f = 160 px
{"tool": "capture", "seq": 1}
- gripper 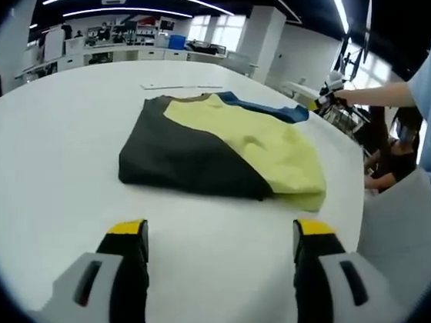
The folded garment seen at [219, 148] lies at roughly 188 mm from the camera.
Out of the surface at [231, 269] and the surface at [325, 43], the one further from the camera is the surface at [325, 43].
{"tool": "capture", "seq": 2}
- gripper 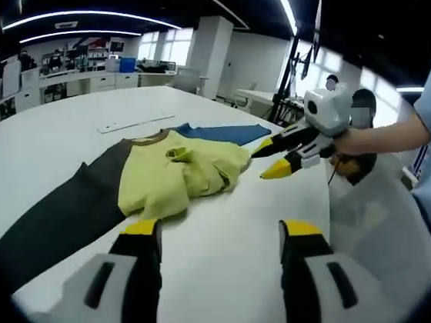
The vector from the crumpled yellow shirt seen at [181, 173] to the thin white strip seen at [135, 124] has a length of 311 mm.
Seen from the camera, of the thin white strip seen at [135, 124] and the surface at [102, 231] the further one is the thin white strip seen at [135, 124].
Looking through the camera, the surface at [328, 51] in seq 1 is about 2943 mm away.
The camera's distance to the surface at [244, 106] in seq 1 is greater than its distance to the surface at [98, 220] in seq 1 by 303 mm.
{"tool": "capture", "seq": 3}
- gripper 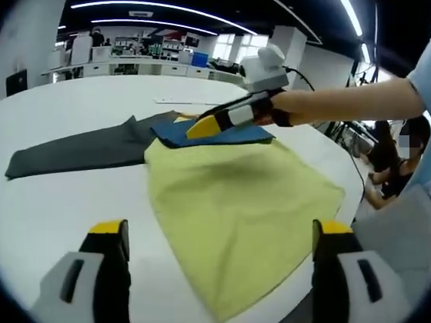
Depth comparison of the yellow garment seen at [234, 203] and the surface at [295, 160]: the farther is the surface at [295, 160].
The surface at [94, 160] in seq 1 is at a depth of 167 mm.
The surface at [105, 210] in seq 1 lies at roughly 127 mm from the camera.
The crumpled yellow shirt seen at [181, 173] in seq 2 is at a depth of 239 mm.
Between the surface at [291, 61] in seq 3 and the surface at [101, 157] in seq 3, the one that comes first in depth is the surface at [101, 157] in seq 3.
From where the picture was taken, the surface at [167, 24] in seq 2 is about 3887 mm away.
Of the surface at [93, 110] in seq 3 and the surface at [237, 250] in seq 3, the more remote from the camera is the surface at [93, 110] in seq 3.
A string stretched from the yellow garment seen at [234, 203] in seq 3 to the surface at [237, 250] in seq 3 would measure 70 mm.
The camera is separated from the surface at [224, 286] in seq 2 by 147 mm.
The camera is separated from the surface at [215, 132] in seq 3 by 209 mm.
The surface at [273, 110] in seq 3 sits 247 mm from the camera.
